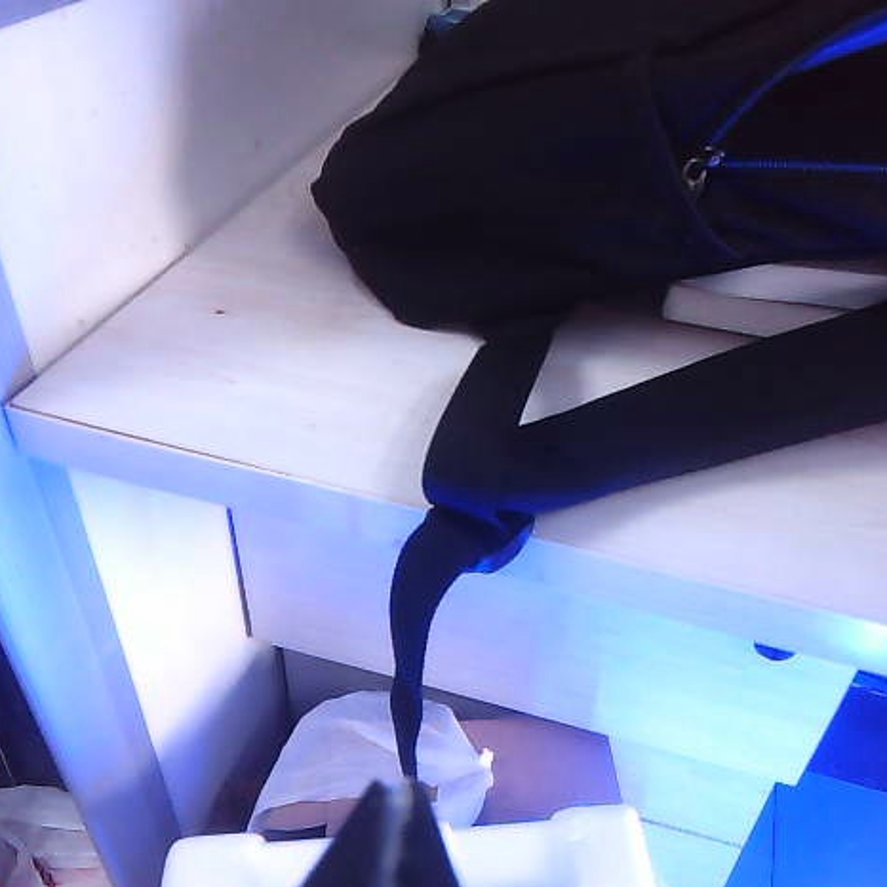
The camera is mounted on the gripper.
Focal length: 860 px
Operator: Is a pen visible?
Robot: no
Operator: Lateral offset direction of the backpack at (621, 172) relative to the TCP: left or right?
Robot: right
